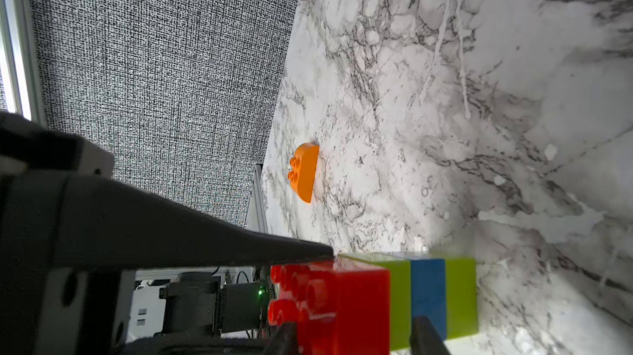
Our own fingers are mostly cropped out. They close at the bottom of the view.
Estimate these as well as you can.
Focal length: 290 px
### the lime-blue-lime stem at pixel <428, 294> less than 2cm from the end effector fingertips
nope

### In this wrist-cam shot, should you move up or down to point straight at the red brick at pixel <352, 316>?
up

### depth of the red brick at pixel <352, 316>
~9.0cm

